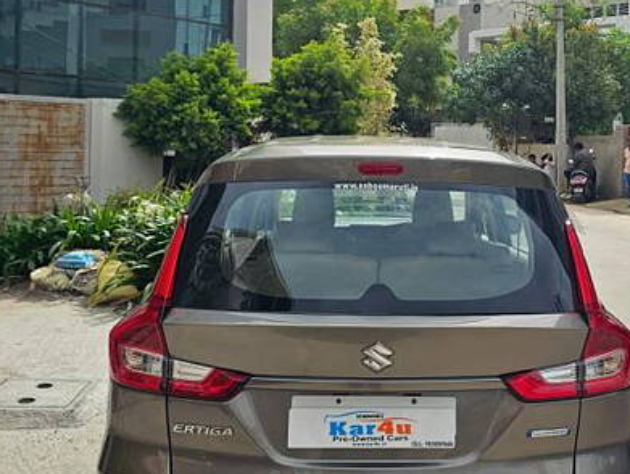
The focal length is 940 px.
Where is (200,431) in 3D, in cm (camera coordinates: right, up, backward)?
(-31, -53, -256)

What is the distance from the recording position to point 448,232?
2.95m

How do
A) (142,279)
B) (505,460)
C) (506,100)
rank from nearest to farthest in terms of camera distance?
(505,460)
(142,279)
(506,100)

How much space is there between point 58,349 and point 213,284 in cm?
489

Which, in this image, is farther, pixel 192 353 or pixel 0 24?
pixel 0 24

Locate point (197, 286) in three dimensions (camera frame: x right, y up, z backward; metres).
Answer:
(-0.34, -0.14, -2.73)

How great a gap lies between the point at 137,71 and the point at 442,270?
612 inches

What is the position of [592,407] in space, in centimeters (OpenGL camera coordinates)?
(78, -48, -259)

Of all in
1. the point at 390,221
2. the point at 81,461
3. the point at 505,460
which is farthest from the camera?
the point at 81,461

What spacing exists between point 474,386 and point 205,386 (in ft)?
2.40

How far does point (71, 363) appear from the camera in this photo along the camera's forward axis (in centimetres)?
683

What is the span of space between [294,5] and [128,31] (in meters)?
20.3

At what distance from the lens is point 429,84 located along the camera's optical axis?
3538cm

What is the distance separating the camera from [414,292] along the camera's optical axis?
2682 mm

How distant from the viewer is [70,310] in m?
8.75

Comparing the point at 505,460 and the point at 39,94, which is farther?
the point at 39,94

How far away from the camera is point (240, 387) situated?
2.54 meters

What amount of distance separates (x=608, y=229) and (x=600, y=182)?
7489 mm

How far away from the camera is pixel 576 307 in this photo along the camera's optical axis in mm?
2686

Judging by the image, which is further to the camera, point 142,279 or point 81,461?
point 142,279

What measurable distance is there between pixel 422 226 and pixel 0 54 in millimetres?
14271

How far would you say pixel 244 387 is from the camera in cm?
254

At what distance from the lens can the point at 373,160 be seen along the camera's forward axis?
9.16 feet
